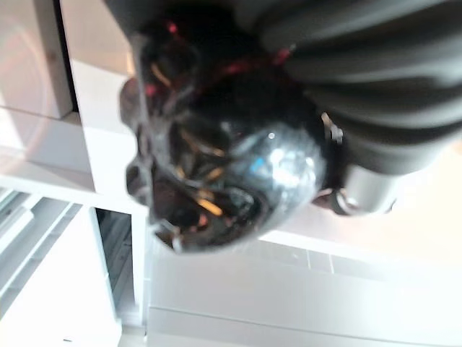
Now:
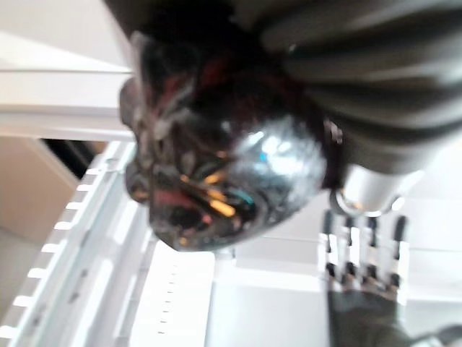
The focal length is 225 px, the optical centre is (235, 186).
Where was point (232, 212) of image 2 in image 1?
moved
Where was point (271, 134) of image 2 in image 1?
moved
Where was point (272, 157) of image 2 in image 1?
moved
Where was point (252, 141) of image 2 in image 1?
moved
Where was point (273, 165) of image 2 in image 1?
moved
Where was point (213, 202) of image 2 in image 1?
moved
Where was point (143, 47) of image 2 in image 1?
on the gripper
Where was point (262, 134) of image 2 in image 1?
moved
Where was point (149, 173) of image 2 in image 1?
on the gripper
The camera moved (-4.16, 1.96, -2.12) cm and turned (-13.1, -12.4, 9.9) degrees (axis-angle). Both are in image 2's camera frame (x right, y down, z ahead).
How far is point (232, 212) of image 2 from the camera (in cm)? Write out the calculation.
In image 1: it moved, so can't triangulate
Estimated depth ≈ 6.7 cm
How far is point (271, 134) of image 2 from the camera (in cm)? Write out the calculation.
In image 1: it moved, so can't triangulate
Estimated depth ≈ 6.4 cm
